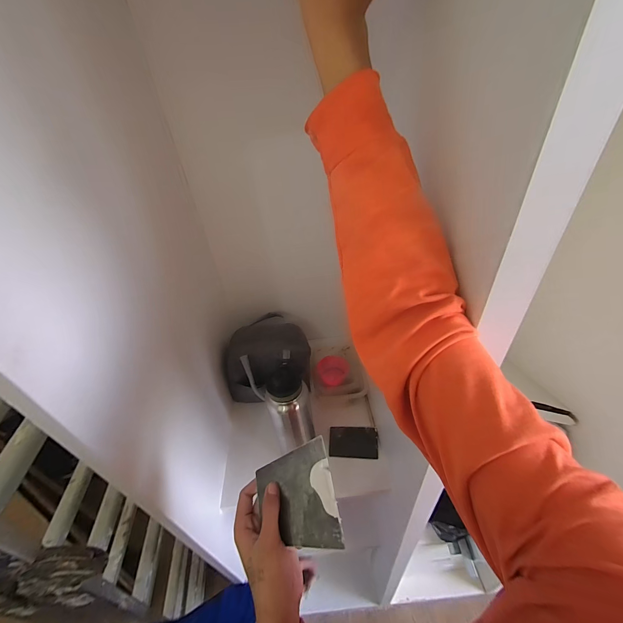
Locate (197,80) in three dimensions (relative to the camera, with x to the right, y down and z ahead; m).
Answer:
(-0.222, -0.450, 0.566)

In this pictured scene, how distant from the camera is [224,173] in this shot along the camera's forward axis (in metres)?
0.69

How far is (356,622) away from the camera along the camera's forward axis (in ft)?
3.41

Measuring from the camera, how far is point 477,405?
0.613 feet

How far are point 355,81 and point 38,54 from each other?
323 millimetres

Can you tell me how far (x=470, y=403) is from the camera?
18.9cm

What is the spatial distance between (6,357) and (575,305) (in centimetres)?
88.4

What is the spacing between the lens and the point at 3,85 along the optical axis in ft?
0.80

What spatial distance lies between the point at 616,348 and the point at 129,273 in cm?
84.4

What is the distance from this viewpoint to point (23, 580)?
1.199ft

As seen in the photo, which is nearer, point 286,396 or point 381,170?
point 381,170

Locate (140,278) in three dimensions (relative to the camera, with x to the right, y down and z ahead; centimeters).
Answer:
(-24.5, -4.8, 41.5)

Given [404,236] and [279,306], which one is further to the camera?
[279,306]

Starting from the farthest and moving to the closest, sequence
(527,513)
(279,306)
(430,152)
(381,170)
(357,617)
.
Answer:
(357,617)
(279,306)
(430,152)
(381,170)
(527,513)

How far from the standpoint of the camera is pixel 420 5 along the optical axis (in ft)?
0.81

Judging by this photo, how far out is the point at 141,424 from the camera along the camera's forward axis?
0.38 m

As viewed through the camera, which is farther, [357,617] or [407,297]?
[357,617]

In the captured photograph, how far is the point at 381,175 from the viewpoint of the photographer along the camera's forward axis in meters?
0.22

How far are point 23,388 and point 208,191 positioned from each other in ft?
1.88

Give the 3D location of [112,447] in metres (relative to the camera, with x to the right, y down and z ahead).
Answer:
(-0.223, 0.152, 0.325)

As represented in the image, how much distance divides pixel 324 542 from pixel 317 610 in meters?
1.14

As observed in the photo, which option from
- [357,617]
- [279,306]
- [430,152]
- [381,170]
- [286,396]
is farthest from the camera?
[357,617]

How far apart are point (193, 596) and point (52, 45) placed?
1423mm
